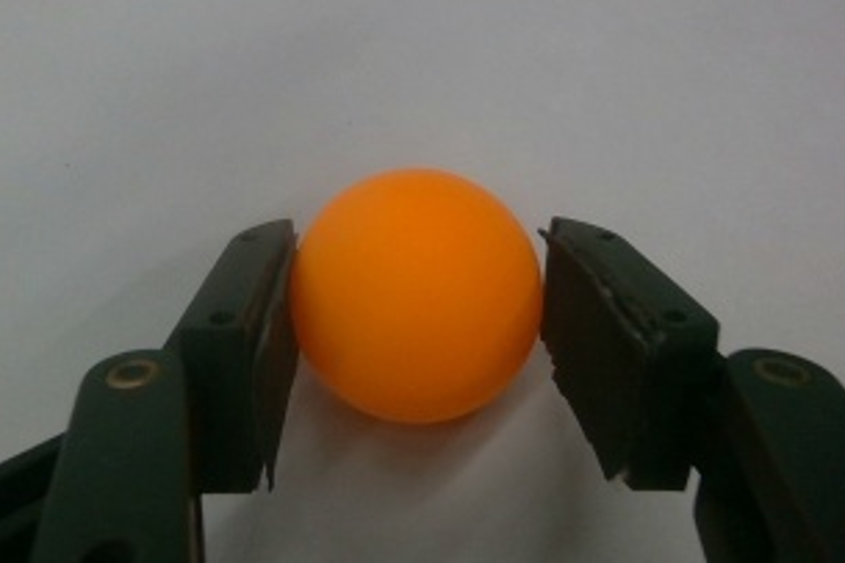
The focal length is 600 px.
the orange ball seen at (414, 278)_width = 35 mm
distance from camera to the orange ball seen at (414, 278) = 79 mm
